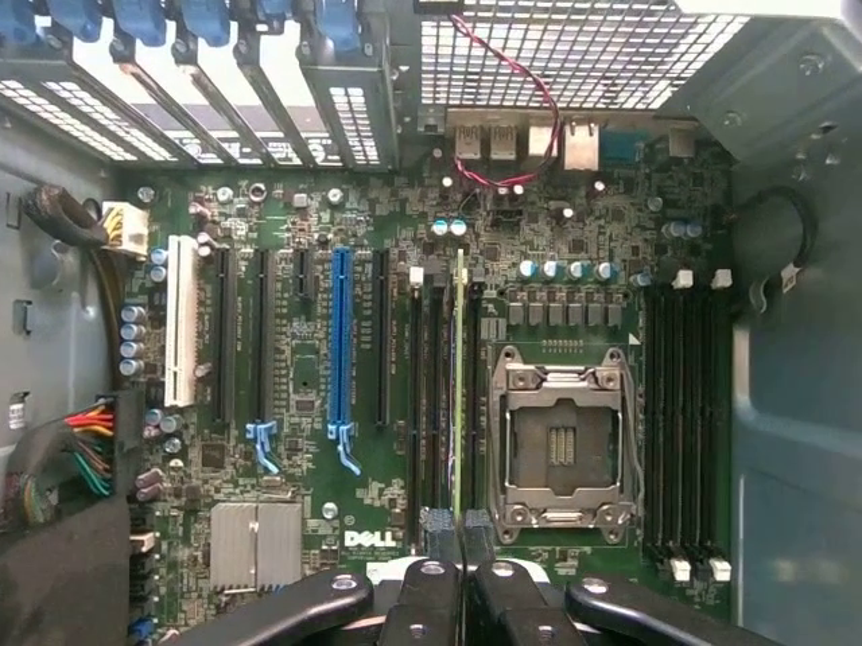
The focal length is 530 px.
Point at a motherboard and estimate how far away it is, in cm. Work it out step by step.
Position in the image: (375, 350)
Opposite edges: (146, 390), (729, 377)
Apparent size = sqrt((729 - 146)**2 + (390 - 377)**2) = 583 px
True size ~ 30.5 cm
Depth = focal length * true size / apparent size = 530 * 30.5 / 583 = 27.7 cm
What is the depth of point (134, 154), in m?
0.257
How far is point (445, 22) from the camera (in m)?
0.178
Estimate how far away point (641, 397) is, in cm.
28.0
